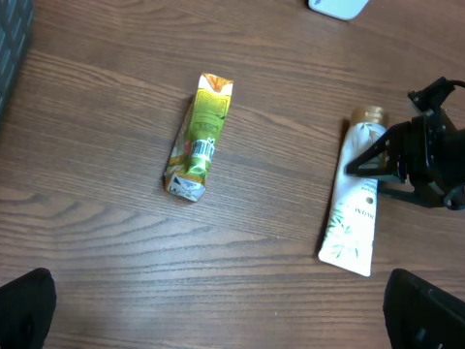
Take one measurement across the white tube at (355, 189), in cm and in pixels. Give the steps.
Physical span ≈ 5.1 cm
Endpoints: (334, 187), (376, 192)
Span in pixels = √((376 − 334)² + (192 − 187)²) = 42 px
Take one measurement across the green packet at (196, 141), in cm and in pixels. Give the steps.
Physical span ≈ 14.0 cm
Endpoints: (180, 196), (216, 75)
Span in pixels = √((216 − 180)² + (196 − 75)²) = 126 px
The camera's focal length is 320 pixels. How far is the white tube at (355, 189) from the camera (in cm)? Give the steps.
Depth = focal length × physical span / span in pixels = 320 × 5.1 / 42 = 38.9 cm
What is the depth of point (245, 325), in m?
0.332
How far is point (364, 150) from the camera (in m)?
0.409
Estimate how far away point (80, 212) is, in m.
0.321
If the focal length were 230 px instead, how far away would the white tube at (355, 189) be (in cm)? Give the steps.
Depth = focal length × physical span / span in pixels = 230 × 5.1 / 42 = 27.9 cm
